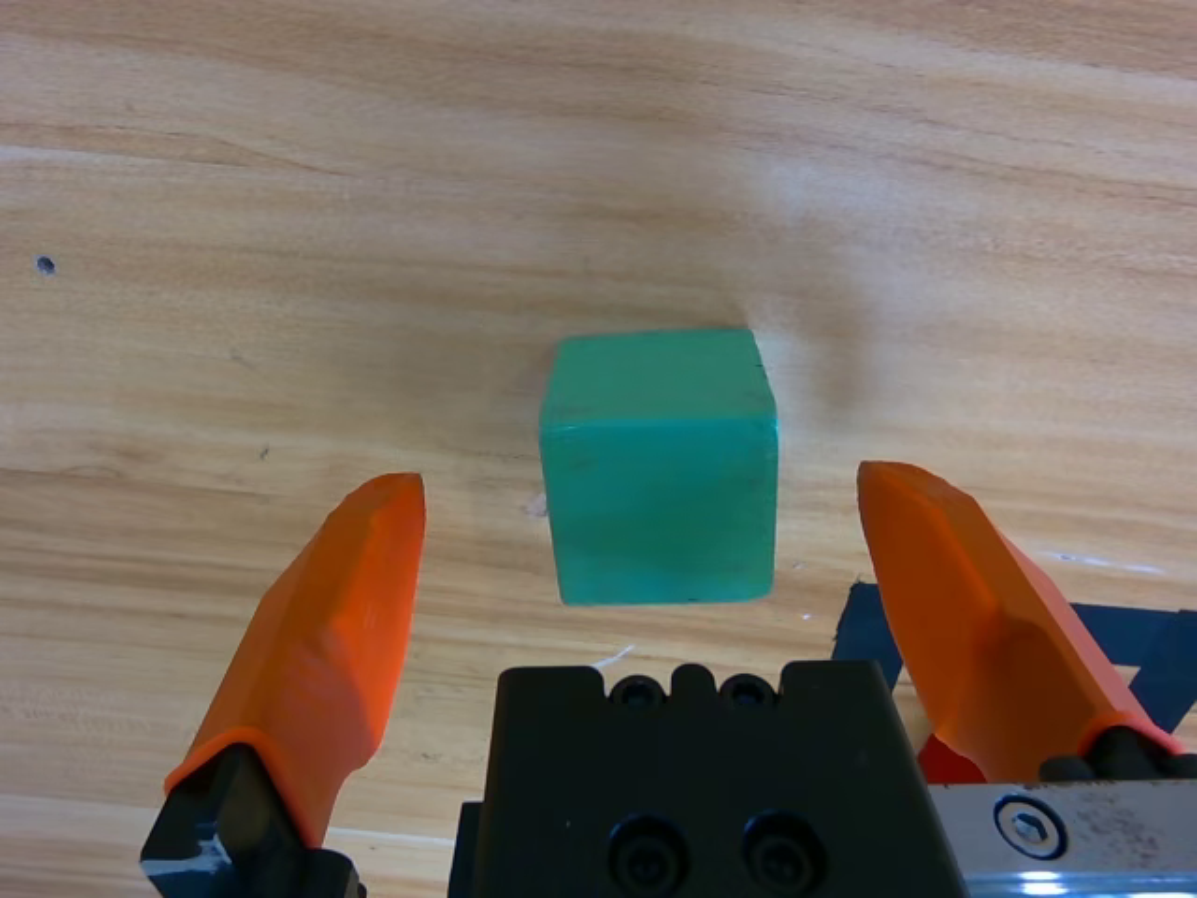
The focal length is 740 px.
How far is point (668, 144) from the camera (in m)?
0.137
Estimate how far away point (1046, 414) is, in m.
0.160
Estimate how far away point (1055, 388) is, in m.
0.157
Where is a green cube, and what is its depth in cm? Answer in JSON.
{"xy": [659, 420], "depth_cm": 12.2}
